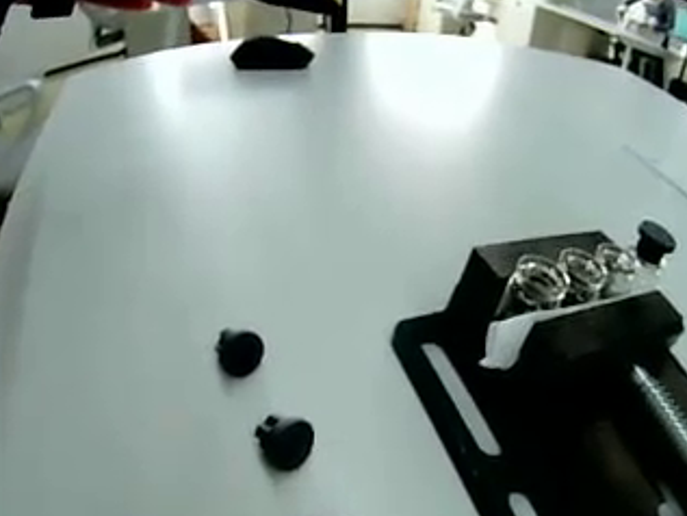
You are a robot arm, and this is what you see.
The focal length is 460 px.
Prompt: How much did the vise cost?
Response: Can't tell from the photo.

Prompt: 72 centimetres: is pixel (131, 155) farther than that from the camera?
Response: Nope

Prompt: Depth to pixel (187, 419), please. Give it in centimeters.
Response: 15.3

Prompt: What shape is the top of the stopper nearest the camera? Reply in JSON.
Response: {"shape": "round"}

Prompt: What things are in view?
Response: A pale table holds a black vise gripping small glass vials, one with a black stopper, along with two loose black stoppers and a dark object at the far edge.

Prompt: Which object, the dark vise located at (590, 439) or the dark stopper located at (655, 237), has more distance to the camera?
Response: dark stopper

